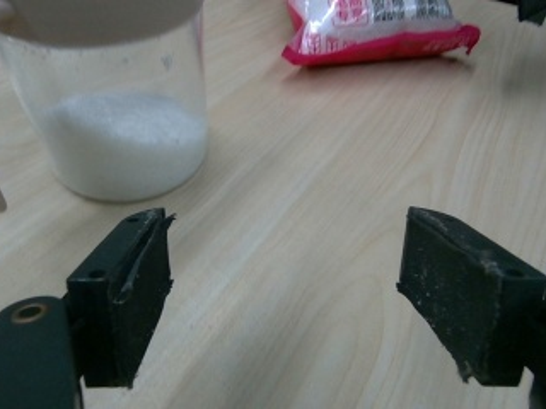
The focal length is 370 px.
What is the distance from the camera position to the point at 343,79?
0.271 meters

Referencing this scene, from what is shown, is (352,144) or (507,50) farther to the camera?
(507,50)

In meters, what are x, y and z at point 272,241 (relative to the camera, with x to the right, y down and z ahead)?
(-0.001, 0.016, 0.167)

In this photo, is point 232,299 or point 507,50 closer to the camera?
point 232,299

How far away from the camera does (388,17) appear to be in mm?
242

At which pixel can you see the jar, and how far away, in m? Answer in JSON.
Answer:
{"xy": [116, 128], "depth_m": 0.142}

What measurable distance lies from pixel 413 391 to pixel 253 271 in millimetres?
73

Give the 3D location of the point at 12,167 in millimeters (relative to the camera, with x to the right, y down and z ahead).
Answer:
(-130, -18, 178)

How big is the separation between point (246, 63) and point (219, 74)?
0.082 ft

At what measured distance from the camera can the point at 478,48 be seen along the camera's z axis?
13.12 inches

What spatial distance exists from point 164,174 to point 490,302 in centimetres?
13.8

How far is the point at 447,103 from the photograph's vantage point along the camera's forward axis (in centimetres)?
26.4

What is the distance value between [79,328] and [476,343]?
75 millimetres

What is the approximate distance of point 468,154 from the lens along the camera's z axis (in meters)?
0.228

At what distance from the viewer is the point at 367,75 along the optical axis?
0.911ft

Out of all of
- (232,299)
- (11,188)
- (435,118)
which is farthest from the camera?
(435,118)

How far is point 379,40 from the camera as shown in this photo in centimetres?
25.6

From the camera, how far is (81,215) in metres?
0.163
